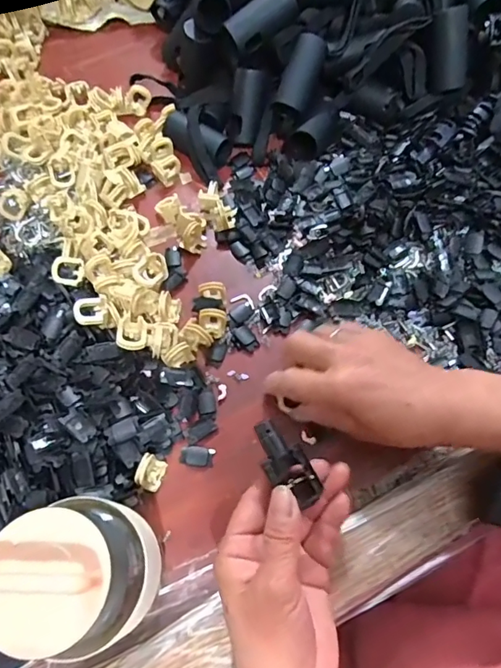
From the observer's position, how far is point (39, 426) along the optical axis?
318 millimetres

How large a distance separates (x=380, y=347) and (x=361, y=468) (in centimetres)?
9.5

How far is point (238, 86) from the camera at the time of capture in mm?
420

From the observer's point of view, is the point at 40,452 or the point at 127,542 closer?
the point at 127,542

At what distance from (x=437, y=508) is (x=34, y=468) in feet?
0.875

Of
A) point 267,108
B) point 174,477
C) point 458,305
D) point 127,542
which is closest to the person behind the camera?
point 127,542

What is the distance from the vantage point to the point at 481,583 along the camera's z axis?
1.281 ft

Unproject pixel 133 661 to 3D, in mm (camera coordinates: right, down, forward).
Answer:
(-70, 194, 278)

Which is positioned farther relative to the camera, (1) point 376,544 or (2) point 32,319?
(2) point 32,319

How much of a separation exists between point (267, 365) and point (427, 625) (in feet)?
0.808

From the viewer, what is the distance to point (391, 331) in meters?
0.375

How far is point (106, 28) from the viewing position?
51.5cm

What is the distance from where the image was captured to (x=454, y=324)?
370mm

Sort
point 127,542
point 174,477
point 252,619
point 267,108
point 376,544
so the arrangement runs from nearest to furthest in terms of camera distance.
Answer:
point 252,619, point 127,542, point 376,544, point 174,477, point 267,108

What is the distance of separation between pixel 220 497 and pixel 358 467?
0.102m

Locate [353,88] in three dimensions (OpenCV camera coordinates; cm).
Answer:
(9.4, -22.4, 43.1)

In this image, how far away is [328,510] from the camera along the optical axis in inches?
11.18

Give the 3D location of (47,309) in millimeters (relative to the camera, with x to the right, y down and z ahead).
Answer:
(-154, -19, 355)

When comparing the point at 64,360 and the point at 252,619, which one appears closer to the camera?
the point at 252,619

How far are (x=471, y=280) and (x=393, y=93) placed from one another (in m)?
0.195

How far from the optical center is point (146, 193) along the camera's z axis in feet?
1.429

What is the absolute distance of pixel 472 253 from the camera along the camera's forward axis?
15.25 inches

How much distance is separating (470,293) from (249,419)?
0.664ft
